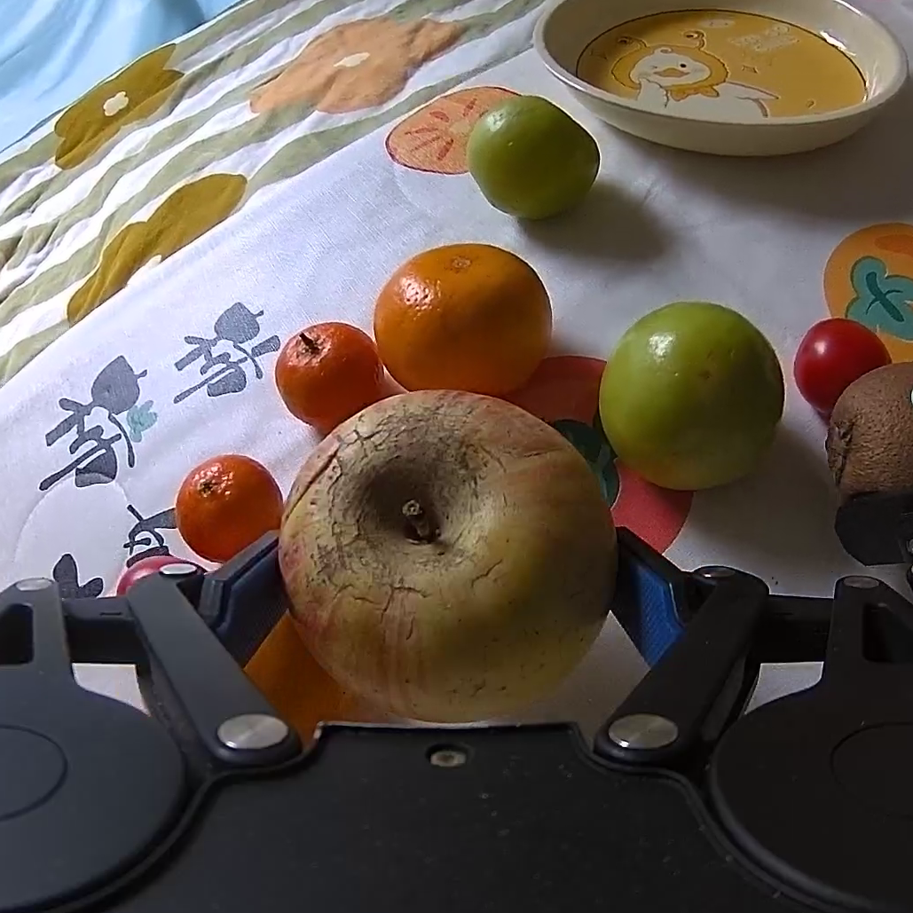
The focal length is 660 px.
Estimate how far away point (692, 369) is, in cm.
16.3
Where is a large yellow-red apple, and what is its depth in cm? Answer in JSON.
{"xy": [447, 554], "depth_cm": 11.5}
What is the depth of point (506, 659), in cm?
10.8
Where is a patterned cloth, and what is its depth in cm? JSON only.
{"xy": [727, 239], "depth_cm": 24.6}
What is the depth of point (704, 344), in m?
0.164
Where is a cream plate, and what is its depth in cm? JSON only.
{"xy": [722, 132], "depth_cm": 24.4}
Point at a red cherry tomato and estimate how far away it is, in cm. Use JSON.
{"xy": [839, 363], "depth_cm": 17.8}
